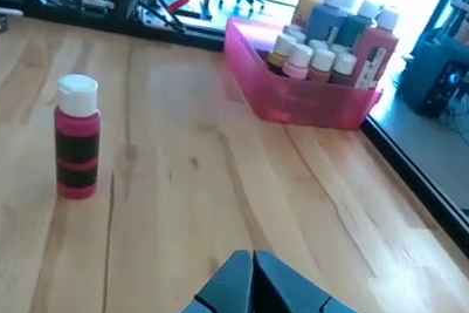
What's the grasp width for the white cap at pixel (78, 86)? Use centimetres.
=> Approximately 2.4 centimetres.
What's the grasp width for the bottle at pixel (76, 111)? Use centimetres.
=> Approximately 3.1 centimetres.
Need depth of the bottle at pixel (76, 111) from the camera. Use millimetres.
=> 273 millimetres or so.
